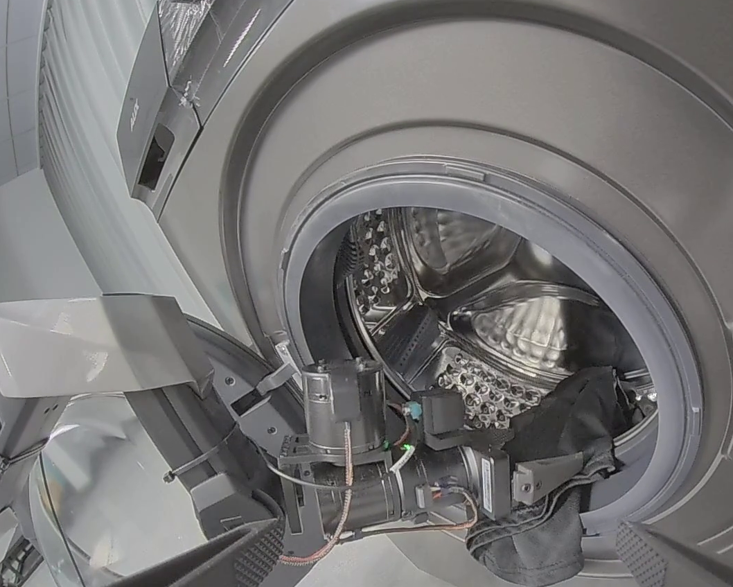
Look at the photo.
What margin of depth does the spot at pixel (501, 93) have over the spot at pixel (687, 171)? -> about 3.5 centimeters
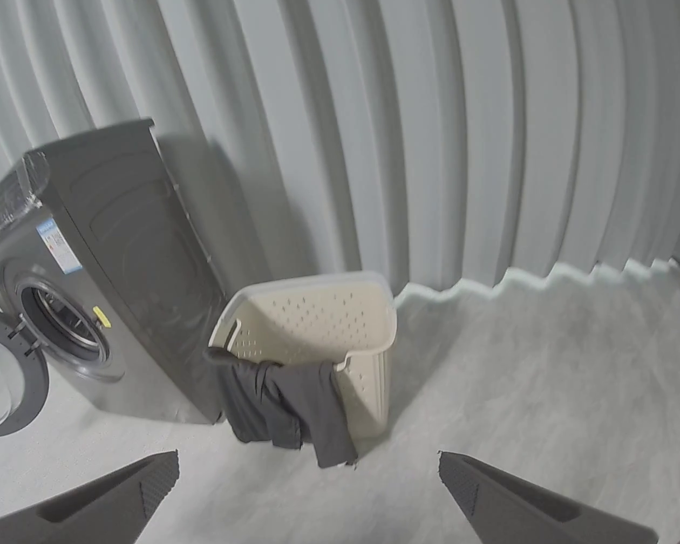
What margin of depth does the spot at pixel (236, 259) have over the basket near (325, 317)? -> about 30.0 centimeters
